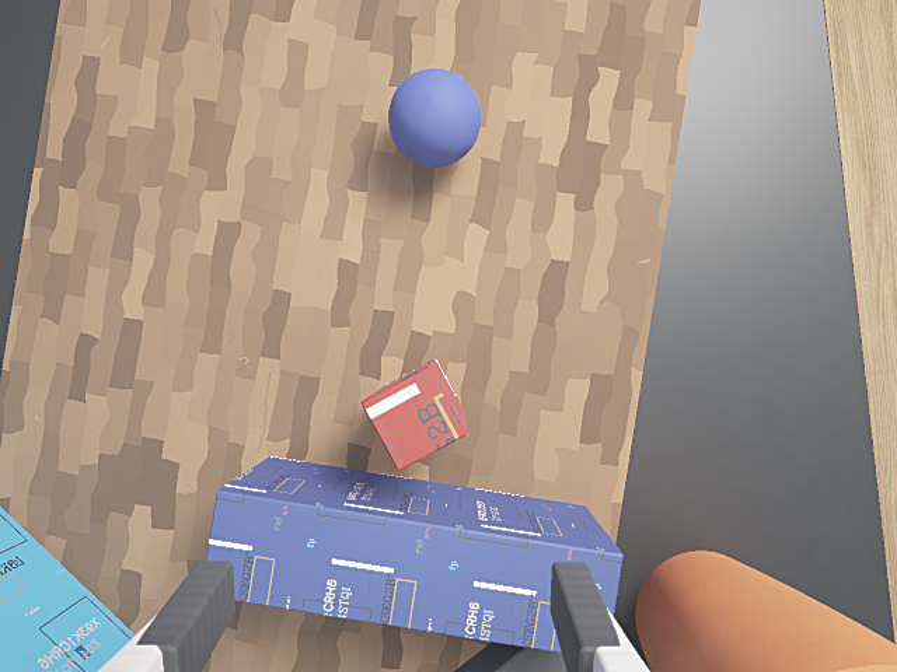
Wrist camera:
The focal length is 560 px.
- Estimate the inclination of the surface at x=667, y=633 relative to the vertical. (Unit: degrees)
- 7°
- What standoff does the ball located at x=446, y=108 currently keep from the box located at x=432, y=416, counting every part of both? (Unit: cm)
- 8.3 cm
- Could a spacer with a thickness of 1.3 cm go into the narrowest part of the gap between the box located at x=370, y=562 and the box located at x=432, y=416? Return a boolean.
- True
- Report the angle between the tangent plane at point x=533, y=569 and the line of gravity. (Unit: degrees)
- 90°
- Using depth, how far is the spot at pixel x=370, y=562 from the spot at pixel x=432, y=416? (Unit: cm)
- 5.9 cm
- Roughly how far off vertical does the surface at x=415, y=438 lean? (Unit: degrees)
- 90°
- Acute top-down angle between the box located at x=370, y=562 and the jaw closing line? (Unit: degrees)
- 8°
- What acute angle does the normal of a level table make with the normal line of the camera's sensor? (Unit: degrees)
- 1°
